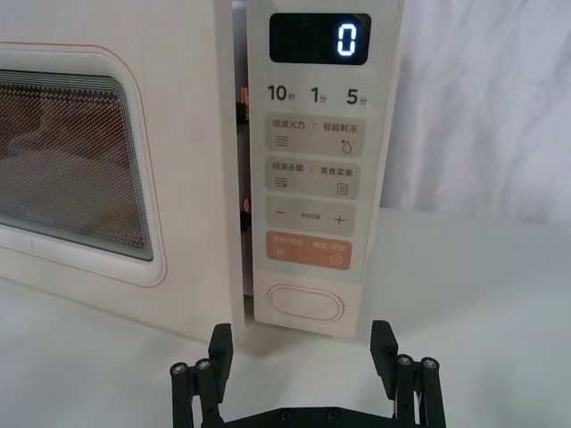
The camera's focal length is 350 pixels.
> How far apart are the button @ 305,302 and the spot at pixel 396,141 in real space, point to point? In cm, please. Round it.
Just about 39 cm.
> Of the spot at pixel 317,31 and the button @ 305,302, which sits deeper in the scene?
I think the button @ 305,302.
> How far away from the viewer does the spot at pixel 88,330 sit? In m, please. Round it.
Approximately 0.29 m.
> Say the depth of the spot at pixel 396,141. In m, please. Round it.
The spot at pixel 396,141 sits about 0.56 m away.
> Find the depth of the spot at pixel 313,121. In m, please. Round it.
I'd say 0.20 m.
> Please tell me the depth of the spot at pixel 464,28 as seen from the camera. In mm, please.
478 mm from the camera.
